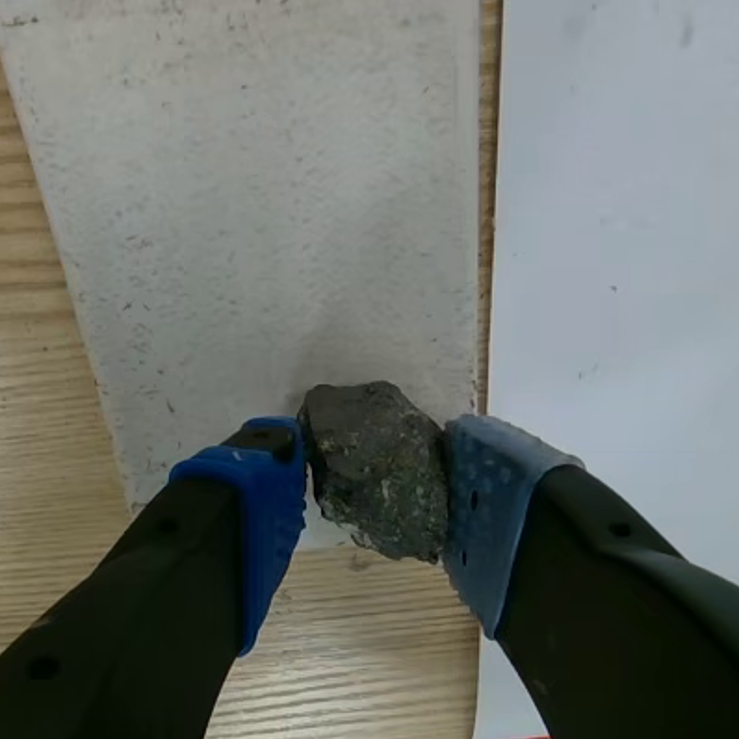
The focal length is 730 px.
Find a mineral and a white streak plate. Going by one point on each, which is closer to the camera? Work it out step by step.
Mineral: at (374, 474), depth ≈ 12.0 cm
White streak plate: at (266, 221), depth ≈ 9.9 cm
Depths: 9.9 < 12.0
Closer: white streak plate
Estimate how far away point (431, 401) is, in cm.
11.5
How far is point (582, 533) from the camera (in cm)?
9.3
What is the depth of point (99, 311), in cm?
10.5
